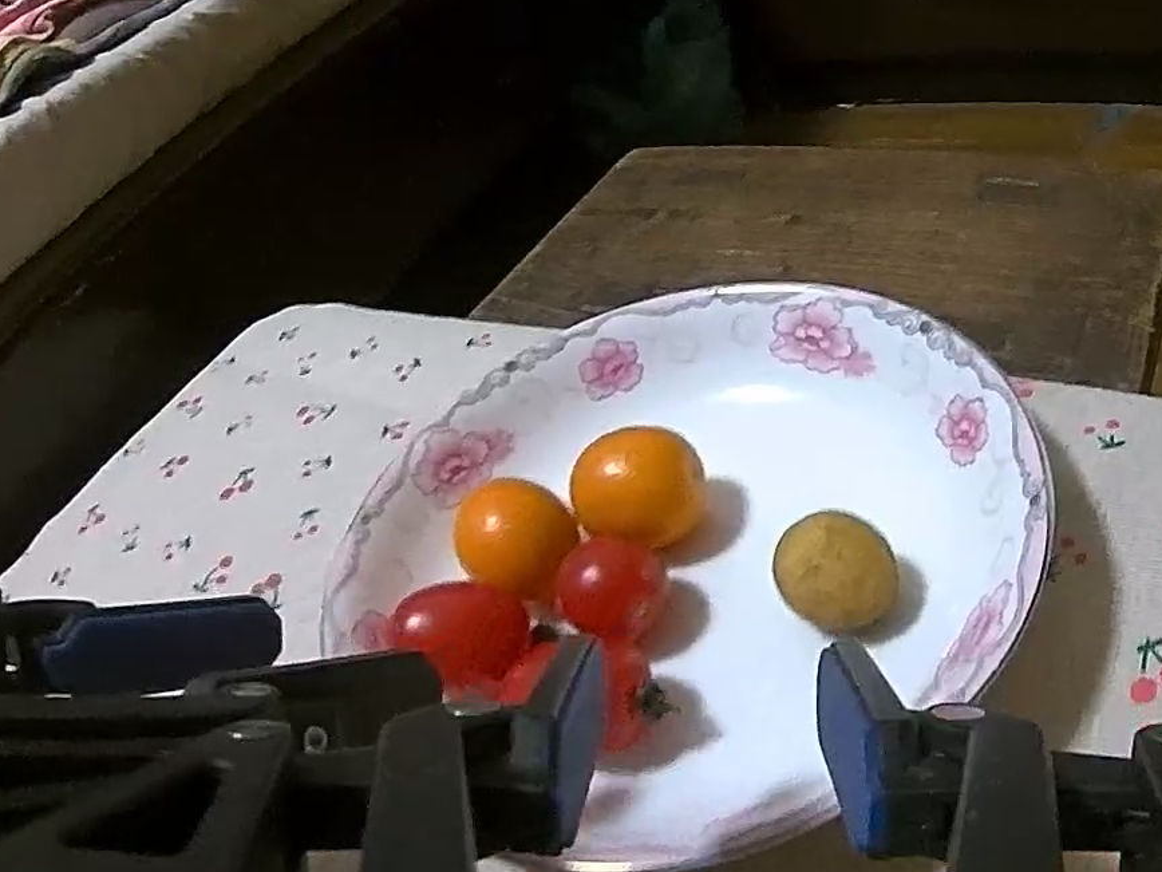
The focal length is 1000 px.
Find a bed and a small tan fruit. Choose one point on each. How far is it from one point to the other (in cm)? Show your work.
Bed: pixel (28, 10), depth ~ 45.6 cm
Small tan fruit: pixel (837, 565), depth ~ 22.1 cm
Gap across the image ~ 52.0 cm
Depth gap = 45.6 - 22.1 = 23.5 cm
Total distance = sqrt(gap across the image**2 + depth gap**2) = sqrt(52.0**2 + 23.5**2) = 57.1 cm
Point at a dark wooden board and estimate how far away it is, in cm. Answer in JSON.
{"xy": [872, 224], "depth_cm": 39.8}
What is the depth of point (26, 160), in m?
0.383
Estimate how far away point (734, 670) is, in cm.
23.6
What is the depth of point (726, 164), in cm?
47.0
